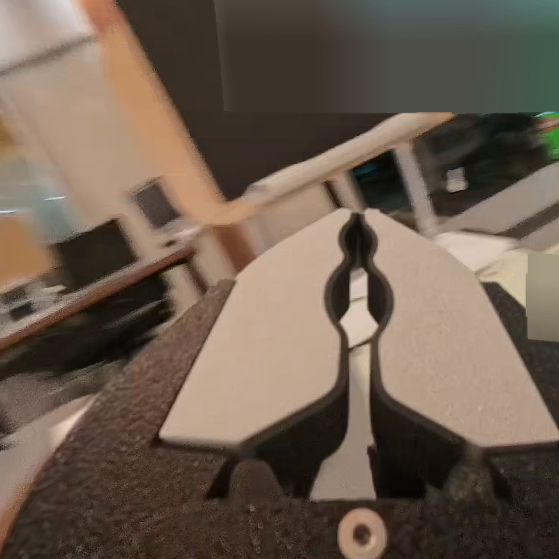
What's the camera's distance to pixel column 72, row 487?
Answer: Approximately 6.7 centimetres
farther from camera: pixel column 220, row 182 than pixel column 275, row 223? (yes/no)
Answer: No
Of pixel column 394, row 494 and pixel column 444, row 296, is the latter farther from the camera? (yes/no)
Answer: No
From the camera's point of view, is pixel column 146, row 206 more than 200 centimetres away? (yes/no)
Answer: Yes
